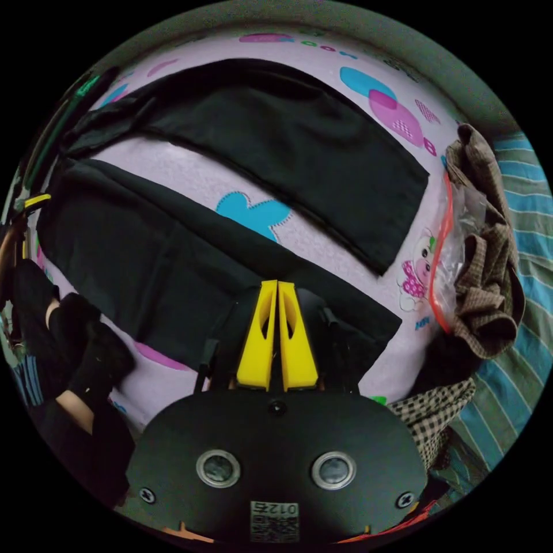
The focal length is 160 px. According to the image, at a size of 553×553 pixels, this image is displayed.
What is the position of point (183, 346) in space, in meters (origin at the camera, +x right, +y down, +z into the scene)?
(-0.125, 0.087, 0.184)

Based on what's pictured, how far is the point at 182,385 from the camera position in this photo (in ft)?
0.655

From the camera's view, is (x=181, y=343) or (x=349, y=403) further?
(x=181, y=343)

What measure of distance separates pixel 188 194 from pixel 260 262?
0.121 m

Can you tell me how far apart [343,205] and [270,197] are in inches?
3.23

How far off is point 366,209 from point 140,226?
287 mm

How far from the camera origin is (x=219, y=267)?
0.566 feet

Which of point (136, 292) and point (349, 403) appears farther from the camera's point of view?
point (136, 292)

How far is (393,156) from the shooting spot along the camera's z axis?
154 mm

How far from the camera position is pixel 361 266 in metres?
0.183

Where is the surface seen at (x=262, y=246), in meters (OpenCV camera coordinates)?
(-0.015, -0.037, 0.170)

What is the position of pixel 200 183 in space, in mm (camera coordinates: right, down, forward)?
(-90, -115, 156)

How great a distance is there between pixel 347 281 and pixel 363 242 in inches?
2.01

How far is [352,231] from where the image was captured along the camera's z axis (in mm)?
168

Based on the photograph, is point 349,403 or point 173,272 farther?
point 173,272

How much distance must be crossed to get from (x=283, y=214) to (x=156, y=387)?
0.343 metres

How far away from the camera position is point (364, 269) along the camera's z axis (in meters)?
0.184

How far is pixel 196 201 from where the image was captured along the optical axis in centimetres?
16.0

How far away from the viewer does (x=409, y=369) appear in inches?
8.77

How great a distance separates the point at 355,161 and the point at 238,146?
146mm

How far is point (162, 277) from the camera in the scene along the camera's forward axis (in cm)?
17.3
